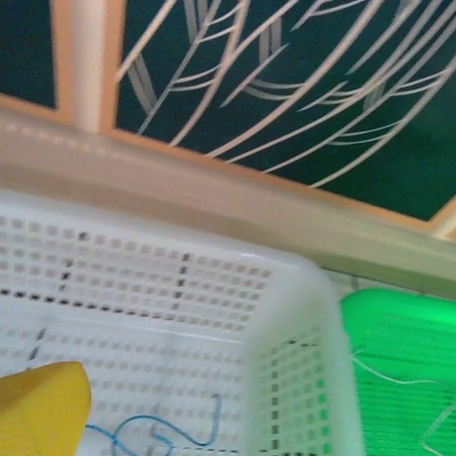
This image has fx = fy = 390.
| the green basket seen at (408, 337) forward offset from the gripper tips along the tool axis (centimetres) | 22.2 |
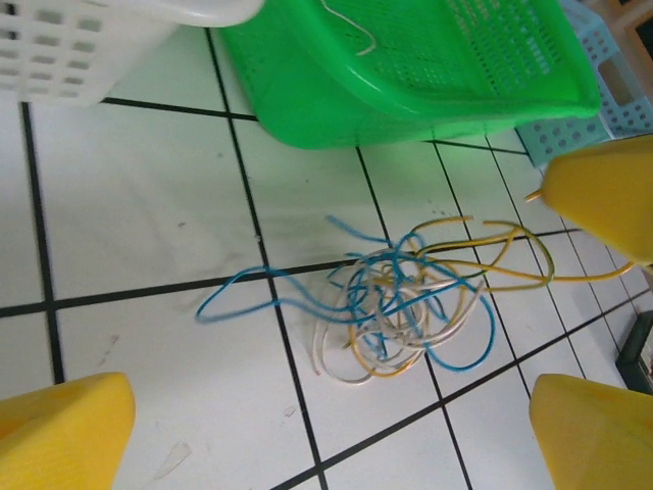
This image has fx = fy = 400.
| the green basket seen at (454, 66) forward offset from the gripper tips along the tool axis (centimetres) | 40.7 |
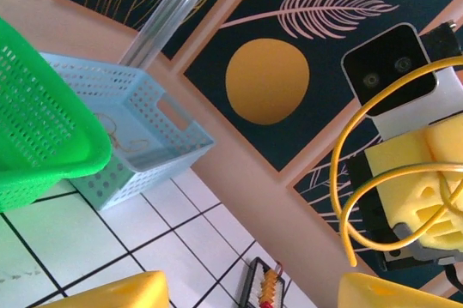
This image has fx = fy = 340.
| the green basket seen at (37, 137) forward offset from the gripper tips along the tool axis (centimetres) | 27.4 |
